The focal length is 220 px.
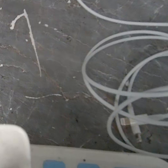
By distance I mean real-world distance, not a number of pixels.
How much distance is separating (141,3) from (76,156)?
0.161 meters

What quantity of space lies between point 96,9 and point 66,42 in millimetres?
45

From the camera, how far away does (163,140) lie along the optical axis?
223 mm

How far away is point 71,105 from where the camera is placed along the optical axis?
208mm

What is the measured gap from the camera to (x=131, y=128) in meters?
0.218

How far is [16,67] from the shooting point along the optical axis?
7.92 inches

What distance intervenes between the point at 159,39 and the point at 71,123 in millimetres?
113

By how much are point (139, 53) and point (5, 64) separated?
125 millimetres

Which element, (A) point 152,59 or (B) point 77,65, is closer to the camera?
(B) point 77,65

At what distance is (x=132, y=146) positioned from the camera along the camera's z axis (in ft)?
0.697

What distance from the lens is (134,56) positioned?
237 millimetres

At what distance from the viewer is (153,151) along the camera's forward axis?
0.716 feet

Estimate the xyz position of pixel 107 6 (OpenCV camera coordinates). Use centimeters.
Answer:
(2.0, -7.3, 24.4)

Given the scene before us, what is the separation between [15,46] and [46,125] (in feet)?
0.255

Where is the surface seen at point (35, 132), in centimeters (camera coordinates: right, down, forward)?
(-4.2, 4.1, 19.2)

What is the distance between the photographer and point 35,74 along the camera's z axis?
20.5cm

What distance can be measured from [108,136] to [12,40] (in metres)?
0.119

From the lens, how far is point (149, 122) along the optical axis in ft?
0.732

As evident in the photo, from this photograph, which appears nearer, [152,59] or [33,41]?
[33,41]

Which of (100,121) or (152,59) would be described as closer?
(100,121)

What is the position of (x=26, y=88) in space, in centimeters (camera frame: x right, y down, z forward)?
(-5.1, 0.5, 19.9)
